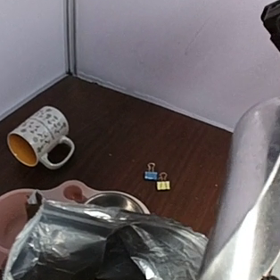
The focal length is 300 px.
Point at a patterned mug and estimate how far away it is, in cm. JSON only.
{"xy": [39, 135], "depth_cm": 59.8}
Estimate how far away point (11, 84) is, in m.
0.783
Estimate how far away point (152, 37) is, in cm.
80.7
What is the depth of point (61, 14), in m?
0.857
